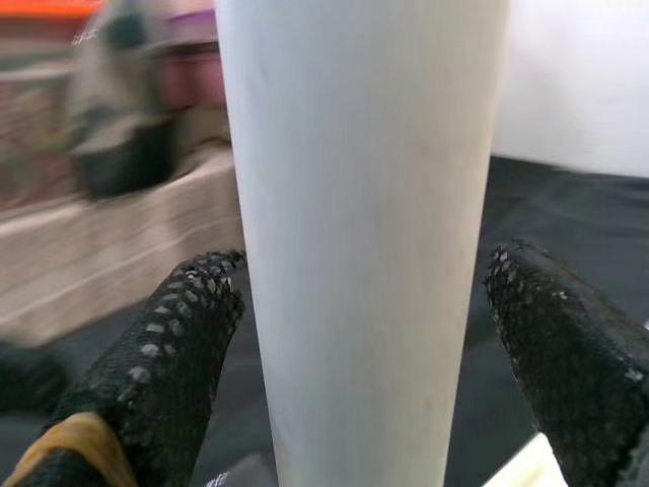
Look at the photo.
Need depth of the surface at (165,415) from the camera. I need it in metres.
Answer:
0.060
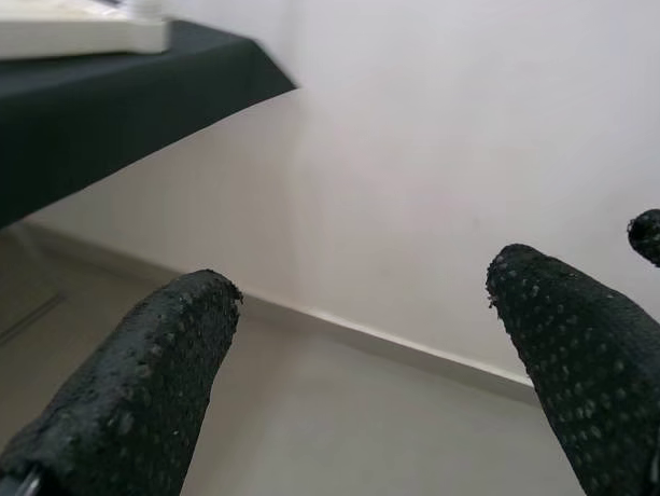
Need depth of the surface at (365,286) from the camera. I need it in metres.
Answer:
0.909
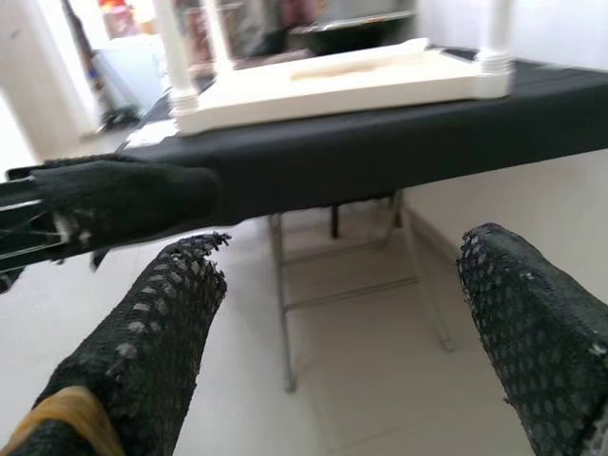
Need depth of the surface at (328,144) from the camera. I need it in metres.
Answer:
0.534
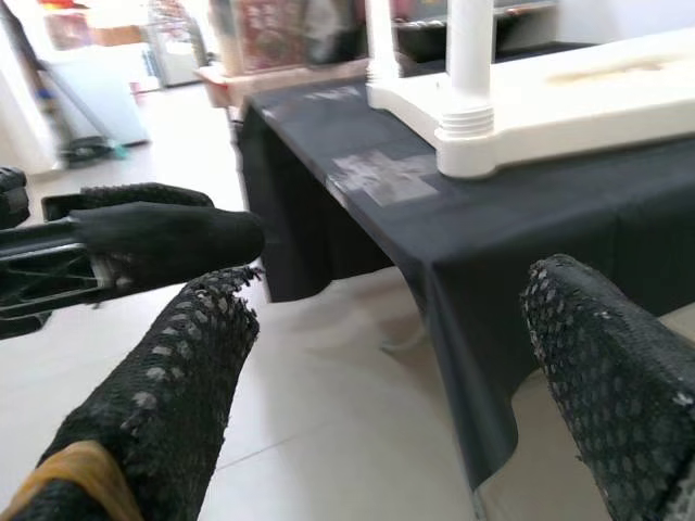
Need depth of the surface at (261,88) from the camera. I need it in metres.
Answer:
1.048
